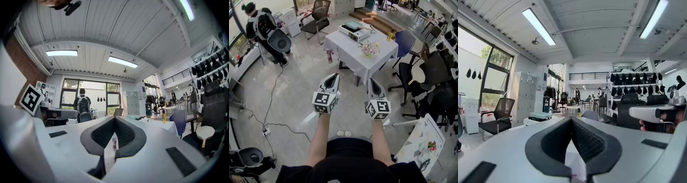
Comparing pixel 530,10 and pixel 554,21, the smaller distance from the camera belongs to pixel 530,10.
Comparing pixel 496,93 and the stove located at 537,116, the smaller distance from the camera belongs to the stove located at 537,116.
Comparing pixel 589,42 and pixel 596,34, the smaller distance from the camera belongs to pixel 596,34.
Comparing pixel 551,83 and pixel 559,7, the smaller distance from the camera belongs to pixel 559,7.
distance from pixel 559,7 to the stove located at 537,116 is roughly 203 centimeters
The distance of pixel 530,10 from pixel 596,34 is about 185 centimeters.
